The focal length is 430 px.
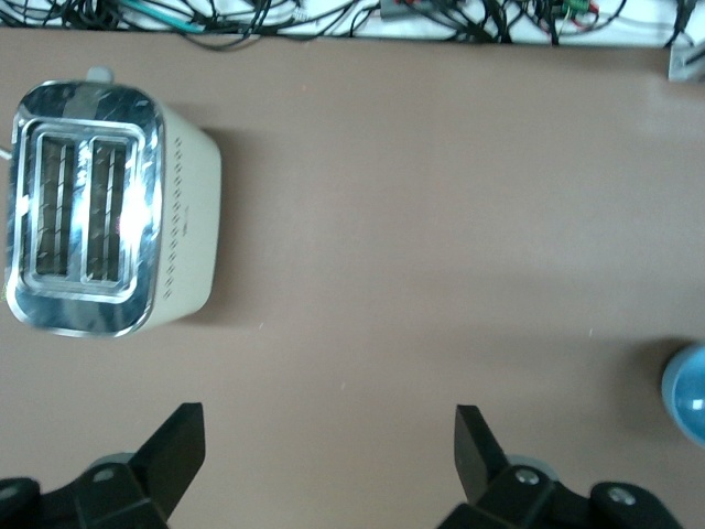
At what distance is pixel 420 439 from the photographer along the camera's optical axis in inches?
23.10

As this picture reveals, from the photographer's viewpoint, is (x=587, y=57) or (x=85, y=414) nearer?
(x=587, y=57)

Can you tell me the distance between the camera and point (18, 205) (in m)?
0.422

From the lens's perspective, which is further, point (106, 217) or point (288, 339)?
point (288, 339)

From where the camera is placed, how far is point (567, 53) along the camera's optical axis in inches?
22.02

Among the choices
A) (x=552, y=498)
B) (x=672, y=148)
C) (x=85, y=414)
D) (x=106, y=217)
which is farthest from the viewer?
(x=85, y=414)

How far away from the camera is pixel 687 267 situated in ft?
1.844

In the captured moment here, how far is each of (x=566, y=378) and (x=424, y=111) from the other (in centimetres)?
40.8

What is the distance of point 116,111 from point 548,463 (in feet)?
2.197

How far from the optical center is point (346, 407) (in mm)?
590

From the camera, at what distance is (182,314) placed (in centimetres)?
51.9

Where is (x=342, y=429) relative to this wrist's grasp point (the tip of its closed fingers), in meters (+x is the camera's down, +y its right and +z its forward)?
(0.160, -0.009, 0.427)

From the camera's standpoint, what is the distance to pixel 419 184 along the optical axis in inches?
22.61

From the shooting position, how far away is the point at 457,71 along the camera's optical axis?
1.859 feet

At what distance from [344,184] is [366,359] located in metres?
0.241

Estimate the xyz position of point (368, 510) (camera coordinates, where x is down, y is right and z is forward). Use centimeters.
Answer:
(33.8, 1.8, 59.4)

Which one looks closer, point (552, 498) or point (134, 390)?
point (552, 498)

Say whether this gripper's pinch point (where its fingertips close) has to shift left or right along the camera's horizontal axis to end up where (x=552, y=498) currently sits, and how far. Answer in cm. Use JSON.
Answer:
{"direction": "right", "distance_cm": 5.6}

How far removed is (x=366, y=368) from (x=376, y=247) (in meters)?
0.166

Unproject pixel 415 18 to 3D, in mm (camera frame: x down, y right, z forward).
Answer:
(-333, 79, 562)

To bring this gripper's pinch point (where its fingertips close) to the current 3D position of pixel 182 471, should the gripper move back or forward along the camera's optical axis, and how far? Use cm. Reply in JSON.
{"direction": "back", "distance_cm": 3.2}

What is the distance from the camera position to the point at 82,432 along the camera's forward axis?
1.999 feet

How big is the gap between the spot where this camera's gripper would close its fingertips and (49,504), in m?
0.089

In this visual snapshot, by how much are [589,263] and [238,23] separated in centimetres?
57.2

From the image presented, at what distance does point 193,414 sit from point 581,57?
637 mm

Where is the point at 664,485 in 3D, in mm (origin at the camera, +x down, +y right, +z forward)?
(293, 418, 574)

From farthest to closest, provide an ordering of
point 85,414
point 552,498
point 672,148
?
point 85,414, point 672,148, point 552,498
